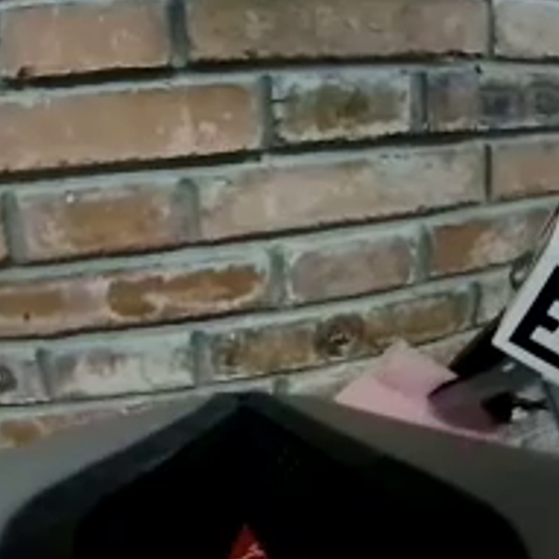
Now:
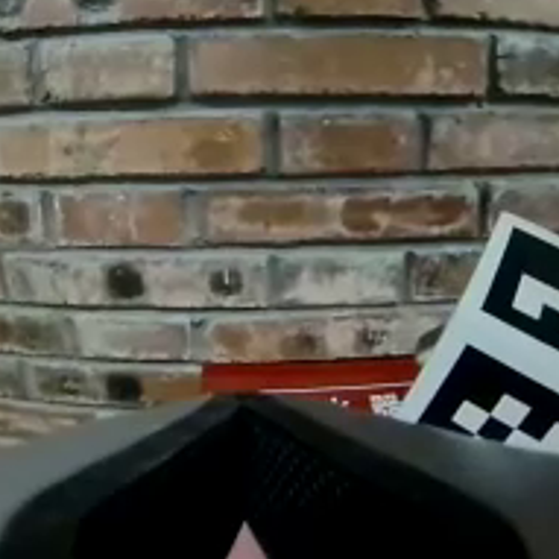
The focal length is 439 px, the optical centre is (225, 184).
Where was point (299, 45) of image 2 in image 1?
[30, 112]
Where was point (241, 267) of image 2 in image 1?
[10, 362]
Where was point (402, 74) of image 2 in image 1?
[154, 135]
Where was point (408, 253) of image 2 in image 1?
[195, 332]
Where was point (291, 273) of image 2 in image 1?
[65, 365]
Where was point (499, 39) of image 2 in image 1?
[274, 80]
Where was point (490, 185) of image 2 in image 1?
[283, 249]
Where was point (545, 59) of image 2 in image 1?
[337, 97]
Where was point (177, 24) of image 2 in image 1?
out of view
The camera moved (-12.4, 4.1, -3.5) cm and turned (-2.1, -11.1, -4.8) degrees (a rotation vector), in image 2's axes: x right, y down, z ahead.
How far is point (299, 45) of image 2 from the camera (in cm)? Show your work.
Same point in image 1: (30, 112)
Lens distortion: too large to triangulate
Estimated depth ~ 31.9 cm
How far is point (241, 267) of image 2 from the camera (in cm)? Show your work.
Same point in image 1: (10, 362)
Lens distortion: too large to triangulate
Estimated depth ~ 36.3 cm
